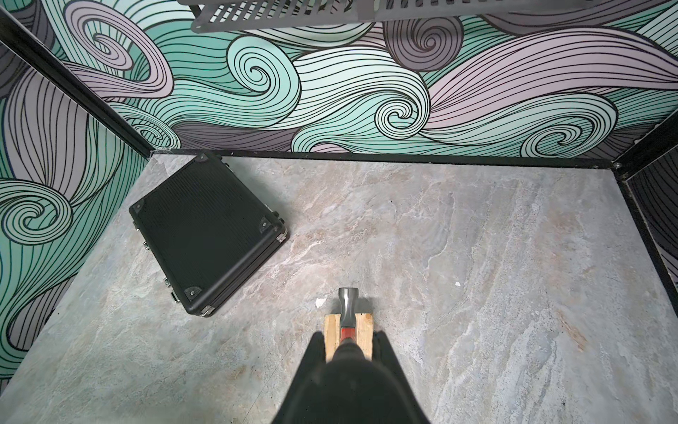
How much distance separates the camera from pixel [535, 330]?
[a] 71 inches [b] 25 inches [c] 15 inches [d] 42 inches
c
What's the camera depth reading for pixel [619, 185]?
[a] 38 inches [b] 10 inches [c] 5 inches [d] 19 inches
d
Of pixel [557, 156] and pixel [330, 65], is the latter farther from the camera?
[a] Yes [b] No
b
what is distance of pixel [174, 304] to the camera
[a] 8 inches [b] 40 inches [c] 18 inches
c
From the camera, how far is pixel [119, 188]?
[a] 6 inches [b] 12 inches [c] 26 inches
c
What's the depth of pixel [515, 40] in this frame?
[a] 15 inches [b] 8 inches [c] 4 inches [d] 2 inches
a
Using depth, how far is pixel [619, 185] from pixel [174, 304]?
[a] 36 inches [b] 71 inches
a
